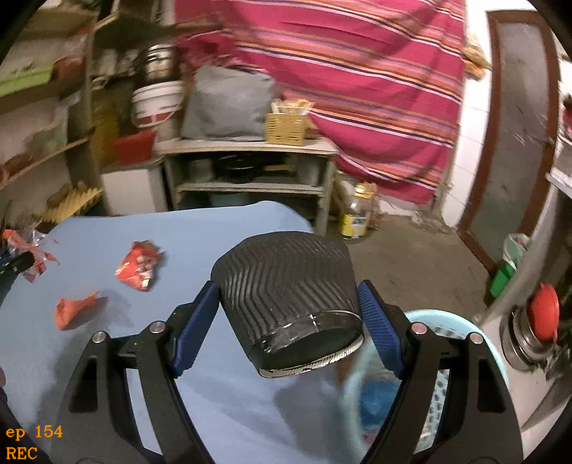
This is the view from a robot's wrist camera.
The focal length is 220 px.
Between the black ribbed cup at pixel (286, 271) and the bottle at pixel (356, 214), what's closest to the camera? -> the black ribbed cup
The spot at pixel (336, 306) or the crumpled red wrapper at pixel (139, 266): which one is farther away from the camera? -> the crumpled red wrapper at pixel (139, 266)
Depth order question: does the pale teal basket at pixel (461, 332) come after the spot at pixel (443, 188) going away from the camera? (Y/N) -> N
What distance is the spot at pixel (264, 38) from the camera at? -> 86.1 cm
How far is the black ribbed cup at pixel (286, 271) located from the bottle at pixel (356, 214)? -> 114.9 cm
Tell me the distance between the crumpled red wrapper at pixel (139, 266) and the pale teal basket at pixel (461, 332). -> 50.8 cm
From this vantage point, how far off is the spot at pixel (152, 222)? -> 43.4 cm
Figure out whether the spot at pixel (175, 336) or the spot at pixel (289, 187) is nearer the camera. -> the spot at pixel (175, 336)
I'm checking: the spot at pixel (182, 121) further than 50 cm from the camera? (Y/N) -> Y
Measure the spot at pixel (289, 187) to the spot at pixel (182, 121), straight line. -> 71.1 cm
